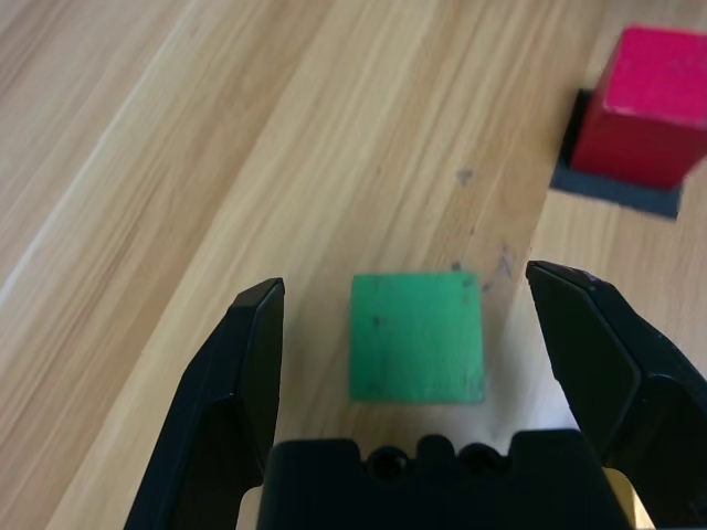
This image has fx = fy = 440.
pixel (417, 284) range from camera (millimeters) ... 139
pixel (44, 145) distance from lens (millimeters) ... 242
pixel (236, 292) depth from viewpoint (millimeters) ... 192
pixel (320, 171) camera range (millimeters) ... 206
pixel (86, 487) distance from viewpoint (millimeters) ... 174
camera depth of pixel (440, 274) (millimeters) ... 139
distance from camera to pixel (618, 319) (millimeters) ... 87
